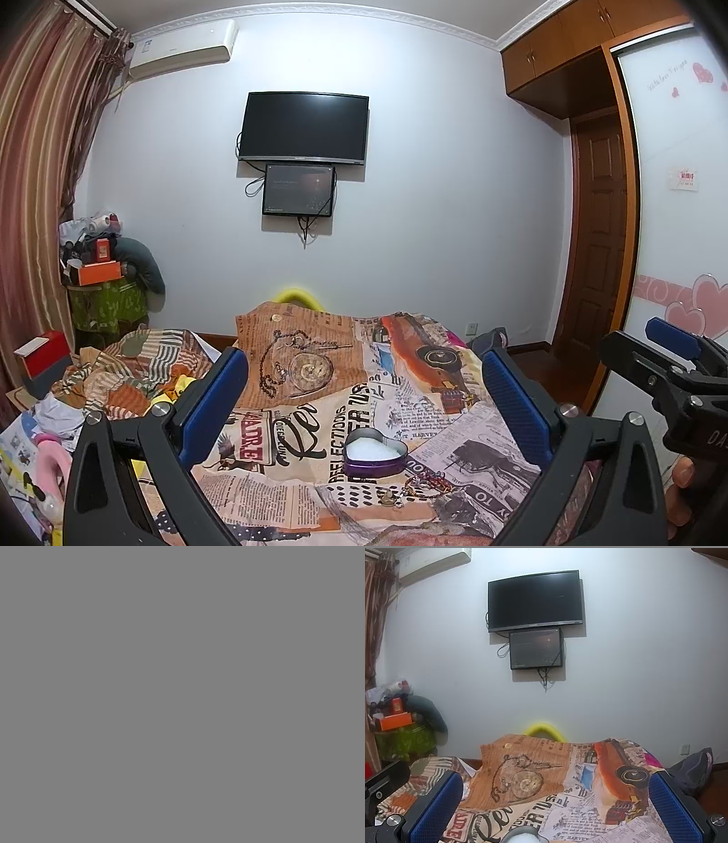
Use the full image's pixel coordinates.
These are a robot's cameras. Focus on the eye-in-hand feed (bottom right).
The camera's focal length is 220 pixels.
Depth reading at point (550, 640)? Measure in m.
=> 1.58
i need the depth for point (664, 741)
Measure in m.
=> 1.60
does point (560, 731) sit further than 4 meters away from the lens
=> no
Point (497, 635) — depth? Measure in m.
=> 1.72
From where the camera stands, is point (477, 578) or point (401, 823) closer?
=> point (401, 823)
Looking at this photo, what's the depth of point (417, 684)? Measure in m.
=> 1.88
